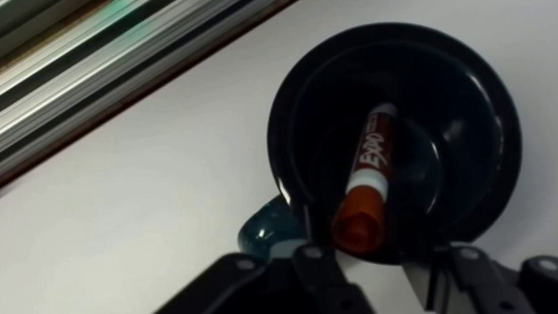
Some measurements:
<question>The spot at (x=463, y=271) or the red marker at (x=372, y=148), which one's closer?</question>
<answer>Going with the spot at (x=463, y=271).</answer>
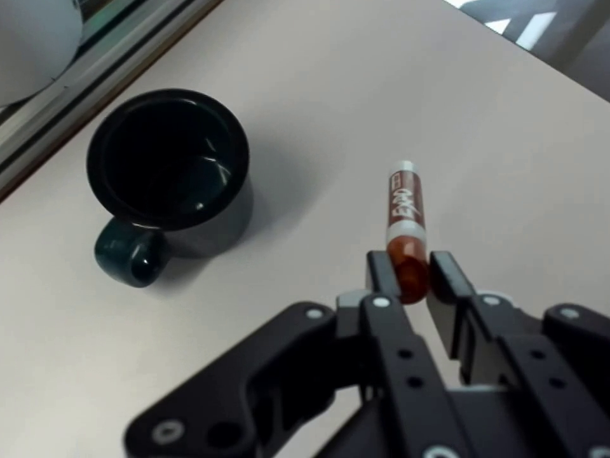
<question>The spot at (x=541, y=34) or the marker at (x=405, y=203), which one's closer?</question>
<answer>Going with the marker at (x=405, y=203).</answer>
